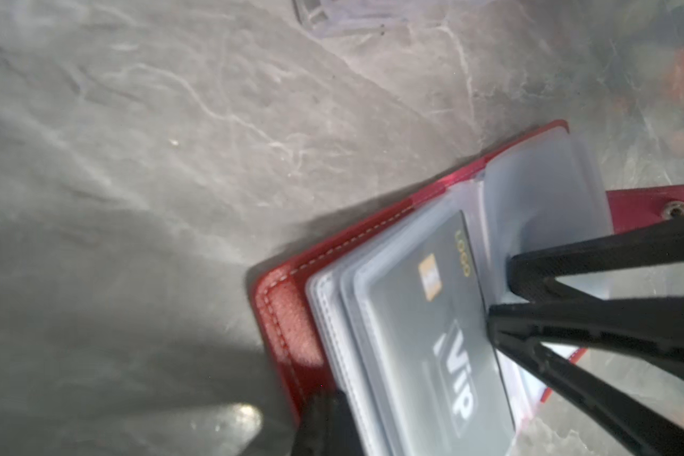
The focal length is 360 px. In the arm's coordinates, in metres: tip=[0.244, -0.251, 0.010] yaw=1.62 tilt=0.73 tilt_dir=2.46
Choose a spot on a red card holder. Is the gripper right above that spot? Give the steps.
Red card holder: at (284, 316)
Where the gripper would land: (319, 405)
Offset right in the picture: about -0.012 m
Offset up in the picture: about 0.025 m
Picture right, in the arm's axes = (cos(yaw), sin(yaw)) = (cos(1.62), sin(1.62)) = (-0.049, 0.999)
Picture up, in the arm's axes = (-sin(yaw), cos(yaw)) = (-0.999, -0.049)
Move = offset right * picture right + offset up * picture up = -0.012 * (-0.049, 0.999) + 0.025 * (-0.999, -0.049) = (-0.024, -0.013) m
Target = tip + move = (0.244, -0.251) + (-0.024, -0.013) = (0.220, -0.264) m
Length of the move = sqrt((-0.024)^2 + (-0.013)^2) = 0.027 m
Lined up (within 0.02 m)? 0.027 >= 0.02, so no
